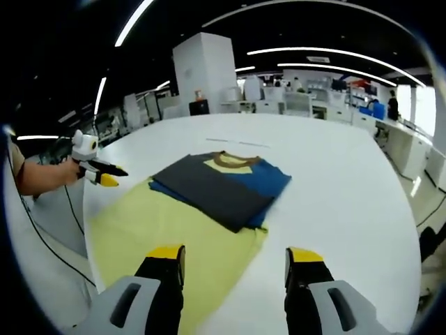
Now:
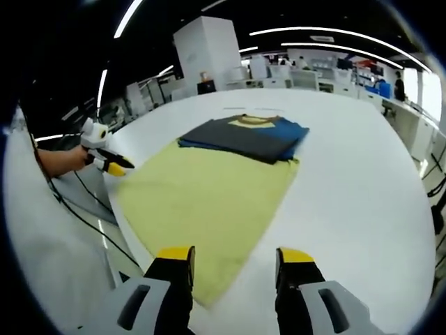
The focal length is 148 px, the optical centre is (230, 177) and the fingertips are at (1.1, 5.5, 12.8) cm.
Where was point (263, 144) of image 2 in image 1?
[232, 200]
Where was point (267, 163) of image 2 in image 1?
[231, 231]
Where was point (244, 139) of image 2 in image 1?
[213, 191]
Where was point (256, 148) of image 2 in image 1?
[222, 206]
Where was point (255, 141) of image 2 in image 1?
[224, 195]
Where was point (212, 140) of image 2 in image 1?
[181, 188]
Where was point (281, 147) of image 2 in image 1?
[251, 208]
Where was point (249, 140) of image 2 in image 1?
[218, 193]
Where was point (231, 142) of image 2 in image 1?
[199, 194]
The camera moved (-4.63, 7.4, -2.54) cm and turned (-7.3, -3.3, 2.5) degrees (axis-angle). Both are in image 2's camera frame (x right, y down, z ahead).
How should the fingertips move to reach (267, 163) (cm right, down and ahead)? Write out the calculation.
Same point in image 1: (231, 231)
Lens distortion: small
Corrected for the turn = (231, 231) rotated by (7.3, 3.3, -2.5) degrees = (241, 210)
Disparity in y = 210 - 163 = 47 px
Pixels from centre = 210 - 177 = 33 px
Depth = (focal length * move down - pixels from centre * move ahead) / disparity = (148 * 7.4 - 33 * (-2.54)) / 47 = (1095.2 - (-83.82)) / 47 = 1179.02 / 47 = 25.1 cm
Right of the camera: about 6.6 cm
Down from the camera: about -2.5 cm
From the fingertips = (right, down, depth) - fingertips = (6.6, -2.5, 25.1) - (1.1, 5.5, 12.8) = (5.5, -8.0, 12.3) cm
Is that point where the fingertips would close? no
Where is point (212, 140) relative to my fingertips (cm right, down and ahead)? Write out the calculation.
Same point in image 1: (181, 188)
Lens distortion: small
Corrected for the turn = (181, 188) rotated by (7.3, 3.3, -2.5) degrees = (190, 171)
Disparity in y = 171 - 140 = 31 px
Pixels from centre = 171 - 177 = -6 px
Depth = (focal length * move down - pixels from centre * move ahead) / disparity = (148 * 7.4 - (-6) * (-2.54)) / 31 = (1095.2 - 15.24) / 31 = 1079.96 / 31 = 34.8 cm
Right of the camera: about -4.1 cm
Down from the camera: about -9.0 cm
From the fingertips = (right, down, depth) - fingertips = (-4.1, -9.0, 34.8) - (1.1, 5.5, 12.8) = (-5.2, -14.5, 22.0) cm
Is that point where the fingertips would close? no
